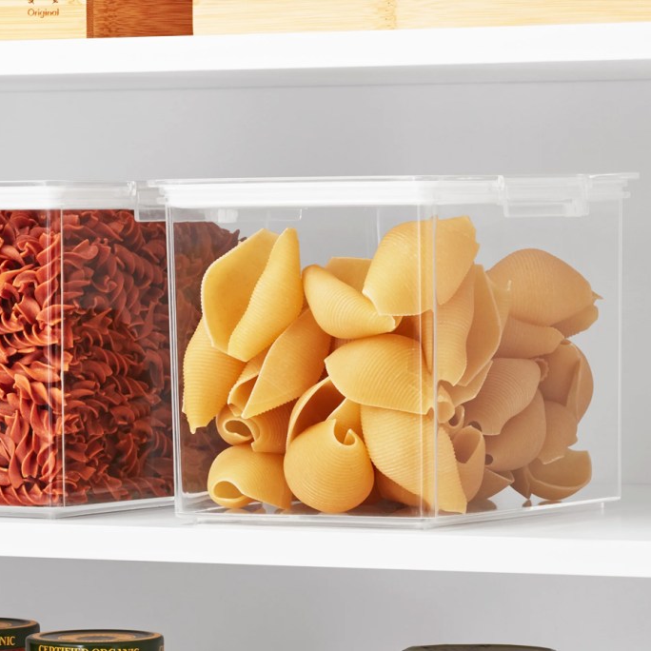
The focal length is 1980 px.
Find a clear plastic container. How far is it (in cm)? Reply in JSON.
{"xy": [396, 345], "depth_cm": 84.8}
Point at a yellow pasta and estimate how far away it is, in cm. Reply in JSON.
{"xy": [252, 293], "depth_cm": 87.9}
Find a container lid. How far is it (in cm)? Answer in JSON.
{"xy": [396, 192], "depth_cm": 85.8}
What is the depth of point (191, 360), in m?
0.888
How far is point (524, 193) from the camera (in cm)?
87.6
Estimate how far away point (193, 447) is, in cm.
89.4
